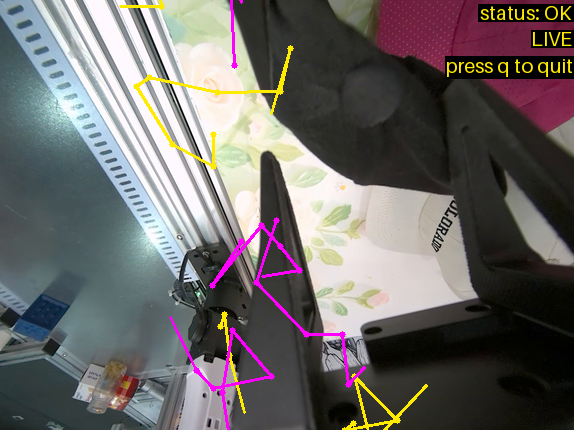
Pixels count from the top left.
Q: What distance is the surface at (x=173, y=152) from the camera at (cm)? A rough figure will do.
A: ~32 centimeters
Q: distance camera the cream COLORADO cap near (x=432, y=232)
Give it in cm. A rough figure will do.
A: ~34 centimeters
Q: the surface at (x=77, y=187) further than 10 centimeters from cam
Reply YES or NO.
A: YES
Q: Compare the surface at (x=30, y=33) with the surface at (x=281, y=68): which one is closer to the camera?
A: the surface at (x=281, y=68)
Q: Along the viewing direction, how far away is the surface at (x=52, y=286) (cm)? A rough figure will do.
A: ~43 centimeters
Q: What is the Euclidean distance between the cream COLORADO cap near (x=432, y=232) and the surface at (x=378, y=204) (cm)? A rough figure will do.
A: ~8 centimeters
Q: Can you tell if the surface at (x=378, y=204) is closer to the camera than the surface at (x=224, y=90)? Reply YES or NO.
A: NO
